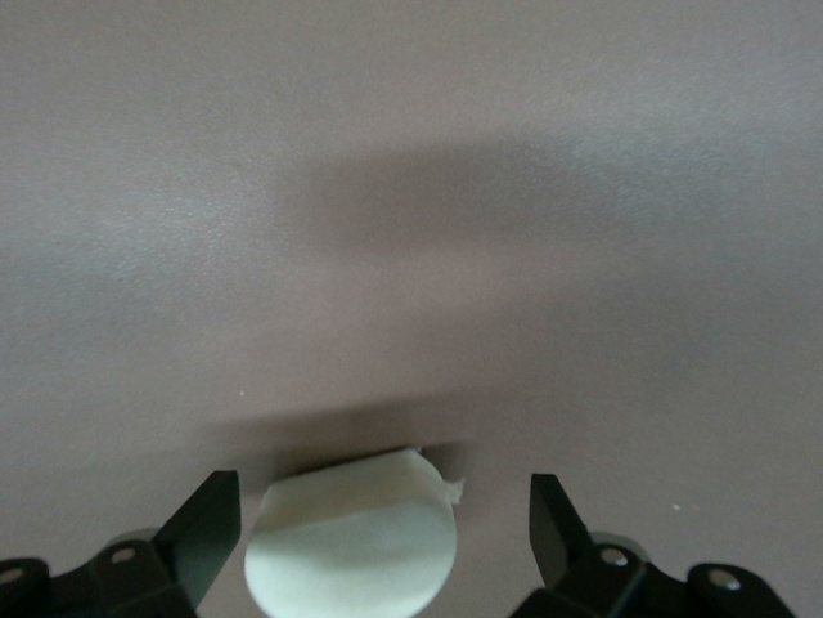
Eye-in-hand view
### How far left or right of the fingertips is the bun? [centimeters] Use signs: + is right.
-0.7

